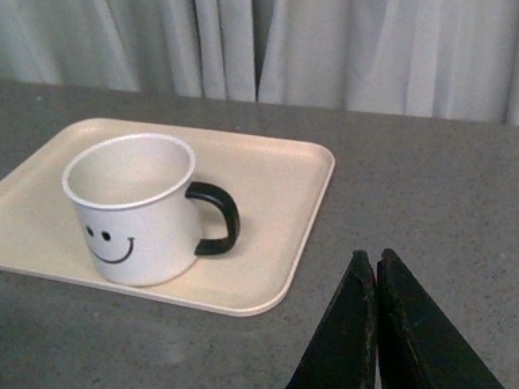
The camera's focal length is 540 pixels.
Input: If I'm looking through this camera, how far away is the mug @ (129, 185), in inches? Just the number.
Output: 17.1
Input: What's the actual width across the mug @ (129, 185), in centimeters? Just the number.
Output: 8.4
